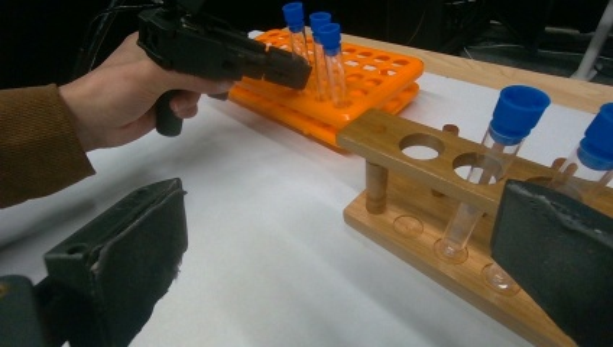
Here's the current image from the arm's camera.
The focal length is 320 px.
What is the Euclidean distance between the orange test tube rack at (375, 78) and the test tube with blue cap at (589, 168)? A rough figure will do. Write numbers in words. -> Two hundred fourteen millimetres.
